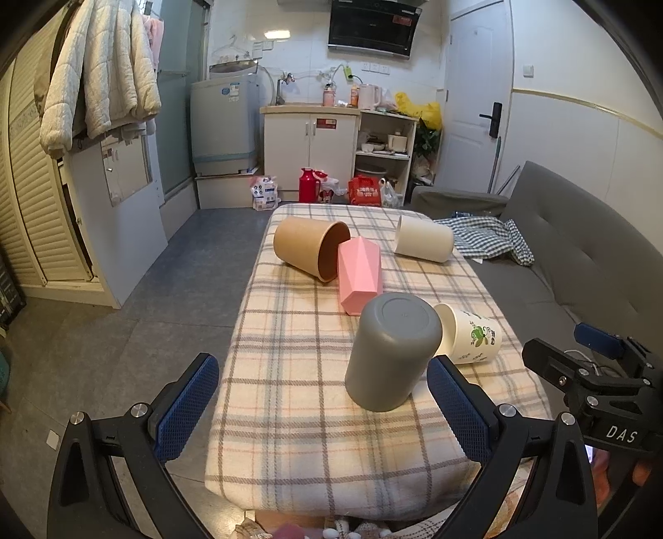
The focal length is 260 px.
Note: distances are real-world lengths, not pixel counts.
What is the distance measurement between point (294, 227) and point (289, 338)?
15.8cm

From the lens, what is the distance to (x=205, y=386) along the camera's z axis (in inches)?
3.53

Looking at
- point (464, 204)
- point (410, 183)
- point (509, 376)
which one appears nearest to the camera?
point (509, 376)

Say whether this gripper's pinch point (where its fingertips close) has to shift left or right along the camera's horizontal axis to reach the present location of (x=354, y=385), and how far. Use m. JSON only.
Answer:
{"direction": "right", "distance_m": 0.030}

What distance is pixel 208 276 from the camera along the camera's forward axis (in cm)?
120.3

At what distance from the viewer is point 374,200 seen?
1842 millimetres

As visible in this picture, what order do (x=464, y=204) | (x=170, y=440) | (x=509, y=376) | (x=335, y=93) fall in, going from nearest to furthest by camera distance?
(x=170, y=440) → (x=509, y=376) → (x=464, y=204) → (x=335, y=93)

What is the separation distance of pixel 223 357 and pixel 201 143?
1612 mm

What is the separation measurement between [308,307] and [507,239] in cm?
102.9

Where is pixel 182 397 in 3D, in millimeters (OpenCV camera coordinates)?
(-48, 40, 73)

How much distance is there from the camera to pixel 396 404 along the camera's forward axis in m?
0.218

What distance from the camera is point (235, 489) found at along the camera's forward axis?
151 millimetres

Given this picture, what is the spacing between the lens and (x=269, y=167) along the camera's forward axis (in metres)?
1.822

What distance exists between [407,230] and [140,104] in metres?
1.072

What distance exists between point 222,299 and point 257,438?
3.190ft

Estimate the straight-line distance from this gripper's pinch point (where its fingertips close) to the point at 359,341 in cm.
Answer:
6.9

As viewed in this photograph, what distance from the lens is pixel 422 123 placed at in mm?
1690

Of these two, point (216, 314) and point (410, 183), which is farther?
point (410, 183)

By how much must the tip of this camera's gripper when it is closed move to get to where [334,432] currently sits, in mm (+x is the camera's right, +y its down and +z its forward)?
(11, 100, 73)

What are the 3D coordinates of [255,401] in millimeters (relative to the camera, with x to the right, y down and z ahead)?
(-64, 114, 223)

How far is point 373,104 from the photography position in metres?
1.622

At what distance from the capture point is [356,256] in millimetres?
328

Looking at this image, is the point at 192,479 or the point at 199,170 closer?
the point at 192,479

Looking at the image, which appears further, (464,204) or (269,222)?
(464,204)

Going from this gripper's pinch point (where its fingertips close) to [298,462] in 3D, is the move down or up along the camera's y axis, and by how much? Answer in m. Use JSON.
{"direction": "down", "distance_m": 0.118}

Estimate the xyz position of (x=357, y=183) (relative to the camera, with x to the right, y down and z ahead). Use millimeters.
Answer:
(266, -751, 1808)

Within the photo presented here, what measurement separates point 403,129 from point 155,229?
2.045 metres
